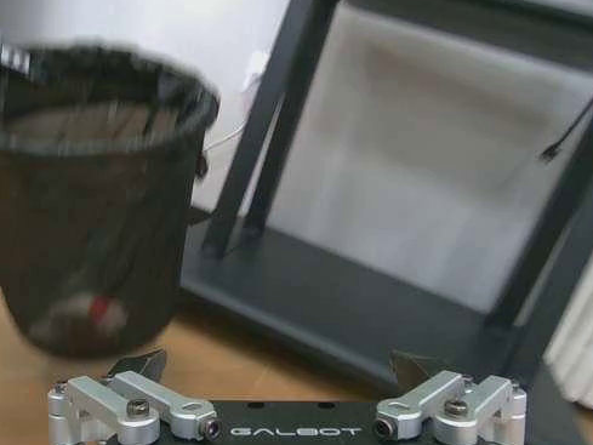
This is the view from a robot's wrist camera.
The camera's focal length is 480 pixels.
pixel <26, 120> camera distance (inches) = 18
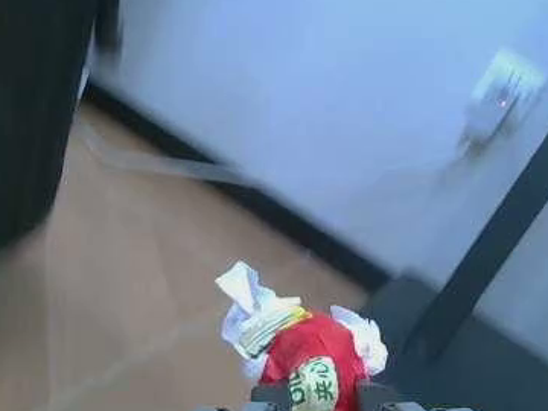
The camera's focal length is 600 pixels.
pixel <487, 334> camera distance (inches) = 34
